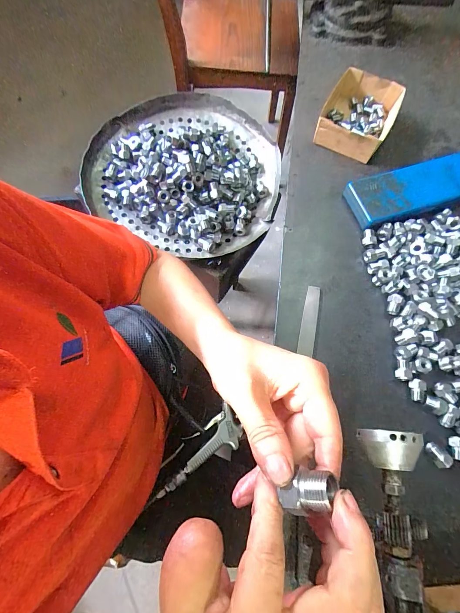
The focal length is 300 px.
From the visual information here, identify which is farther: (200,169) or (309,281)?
(200,169)

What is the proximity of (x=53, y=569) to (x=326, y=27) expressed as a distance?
3.394 feet

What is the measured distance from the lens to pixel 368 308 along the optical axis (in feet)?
1.589

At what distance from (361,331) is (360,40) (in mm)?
691

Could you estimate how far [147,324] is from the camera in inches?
19.88

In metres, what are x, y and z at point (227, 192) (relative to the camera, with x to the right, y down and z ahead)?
(-0.005, -0.214, 0.570)

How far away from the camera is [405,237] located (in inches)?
20.05

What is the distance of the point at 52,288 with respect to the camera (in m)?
0.238

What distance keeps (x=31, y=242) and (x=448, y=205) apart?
63.8 cm

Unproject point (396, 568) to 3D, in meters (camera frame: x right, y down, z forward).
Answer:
(0.131, 0.206, 0.239)

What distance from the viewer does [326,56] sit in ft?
2.398

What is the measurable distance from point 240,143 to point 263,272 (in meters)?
0.584

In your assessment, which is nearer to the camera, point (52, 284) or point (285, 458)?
point (285, 458)

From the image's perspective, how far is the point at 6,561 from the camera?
183mm

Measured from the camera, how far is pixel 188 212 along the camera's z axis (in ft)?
1.876

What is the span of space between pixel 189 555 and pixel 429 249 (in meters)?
0.549

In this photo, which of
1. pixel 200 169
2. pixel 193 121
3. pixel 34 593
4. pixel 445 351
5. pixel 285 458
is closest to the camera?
pixel 285 458

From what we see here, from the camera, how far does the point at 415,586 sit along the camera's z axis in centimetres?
23.5

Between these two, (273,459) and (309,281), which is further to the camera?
(309,281)

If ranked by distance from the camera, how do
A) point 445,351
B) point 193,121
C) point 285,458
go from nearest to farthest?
point 285,458
point 445,351
point 193,121

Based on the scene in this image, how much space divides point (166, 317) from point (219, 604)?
0.794ft

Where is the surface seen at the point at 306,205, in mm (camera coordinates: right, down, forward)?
(141, -186, 560)

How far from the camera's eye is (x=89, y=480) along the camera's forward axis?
25.4 cm
